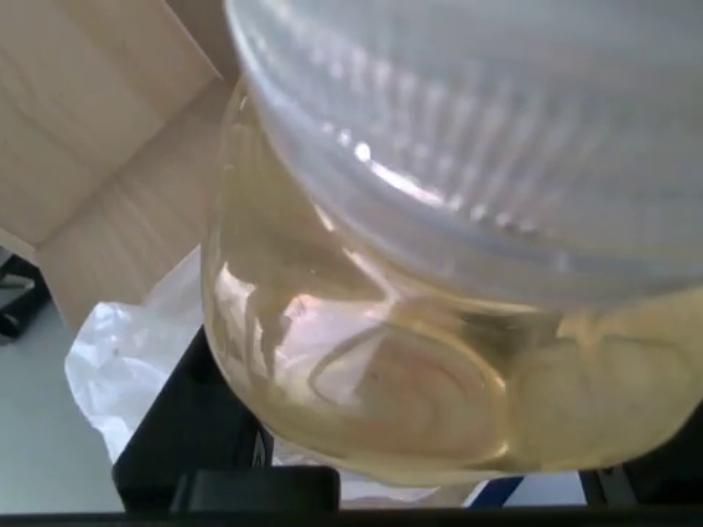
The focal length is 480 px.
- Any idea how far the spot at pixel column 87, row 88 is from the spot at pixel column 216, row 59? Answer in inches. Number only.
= 6.1
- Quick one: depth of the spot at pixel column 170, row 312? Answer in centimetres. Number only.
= 32.9
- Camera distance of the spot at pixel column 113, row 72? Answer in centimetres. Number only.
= 56.6
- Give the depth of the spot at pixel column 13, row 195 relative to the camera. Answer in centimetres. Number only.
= 56.8
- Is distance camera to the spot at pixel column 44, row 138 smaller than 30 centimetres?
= nope
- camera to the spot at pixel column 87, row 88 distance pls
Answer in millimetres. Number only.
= 560
